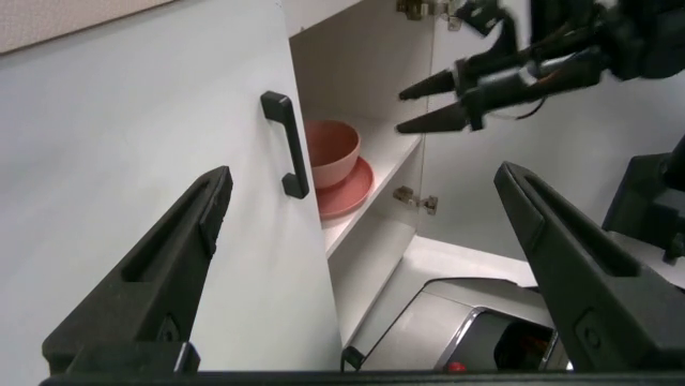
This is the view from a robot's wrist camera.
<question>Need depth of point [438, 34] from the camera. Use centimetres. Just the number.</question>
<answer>57.5</answer>
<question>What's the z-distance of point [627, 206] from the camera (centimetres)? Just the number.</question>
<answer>47.2</answer>
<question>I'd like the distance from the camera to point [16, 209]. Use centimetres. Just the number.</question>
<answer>15.6</answer>
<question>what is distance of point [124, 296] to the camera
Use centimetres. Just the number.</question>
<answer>7.3</answer>
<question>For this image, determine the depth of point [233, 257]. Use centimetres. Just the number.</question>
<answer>29.4</answer>
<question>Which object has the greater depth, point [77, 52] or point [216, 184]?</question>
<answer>point [77, 52]</answer>
